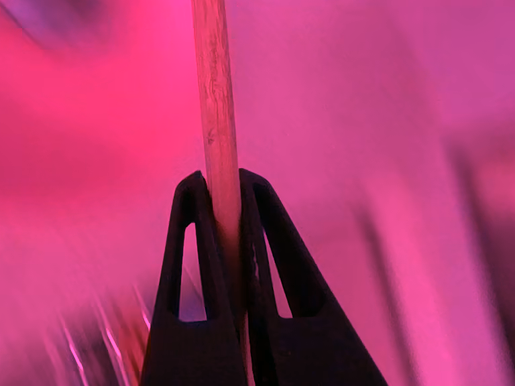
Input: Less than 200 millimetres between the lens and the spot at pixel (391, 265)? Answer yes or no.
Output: No
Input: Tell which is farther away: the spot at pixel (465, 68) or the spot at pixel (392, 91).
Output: Probably the spot at pixel (465, 68).
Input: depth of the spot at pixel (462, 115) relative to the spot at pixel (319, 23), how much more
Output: by 176 millimetres
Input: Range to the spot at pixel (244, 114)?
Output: 317 millimetres or so.
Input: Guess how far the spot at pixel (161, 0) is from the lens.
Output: 247 millimetres, roughly.
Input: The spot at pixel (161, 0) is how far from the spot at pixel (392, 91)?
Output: About 290 millimetres, straight-line.
